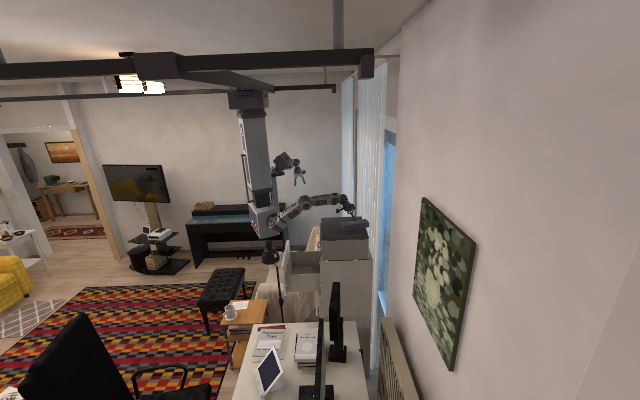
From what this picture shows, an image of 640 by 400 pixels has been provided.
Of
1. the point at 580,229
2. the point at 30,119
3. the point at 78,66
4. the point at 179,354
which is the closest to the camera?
the point at 580,229

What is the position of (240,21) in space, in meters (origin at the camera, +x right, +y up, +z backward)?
(-0.367, 0.824, -1.253)

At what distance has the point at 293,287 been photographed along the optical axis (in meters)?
2.092

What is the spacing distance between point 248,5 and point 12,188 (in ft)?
17.910

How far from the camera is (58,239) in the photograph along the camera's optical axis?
5.223 meters

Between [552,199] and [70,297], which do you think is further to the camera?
[70,297]

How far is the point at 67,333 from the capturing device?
136.9 cm

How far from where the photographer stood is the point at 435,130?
1.089 m

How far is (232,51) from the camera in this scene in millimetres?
1965

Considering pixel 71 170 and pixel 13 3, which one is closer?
pixel 13 3

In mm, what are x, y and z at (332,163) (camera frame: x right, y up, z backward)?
(188, 548, -4076)

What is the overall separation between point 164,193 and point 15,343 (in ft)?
7.029

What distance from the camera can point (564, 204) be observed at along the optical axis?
1.710 feet

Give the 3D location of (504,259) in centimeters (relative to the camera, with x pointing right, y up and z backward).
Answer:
(47.7, -15.4, -70.1)

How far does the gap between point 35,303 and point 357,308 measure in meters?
4.222

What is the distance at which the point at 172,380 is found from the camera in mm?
2446

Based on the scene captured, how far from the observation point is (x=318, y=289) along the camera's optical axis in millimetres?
2099

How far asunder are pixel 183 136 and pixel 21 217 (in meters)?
3.087

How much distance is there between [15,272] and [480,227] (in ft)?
16.869

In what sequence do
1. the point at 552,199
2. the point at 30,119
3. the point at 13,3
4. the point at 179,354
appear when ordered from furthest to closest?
the point at 30,119
the point at 179,354
the point at 13,3
the point at 552,199

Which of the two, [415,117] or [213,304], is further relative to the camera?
[213,304]

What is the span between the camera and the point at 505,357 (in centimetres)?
71.2

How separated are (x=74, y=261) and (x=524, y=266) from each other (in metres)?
5.964
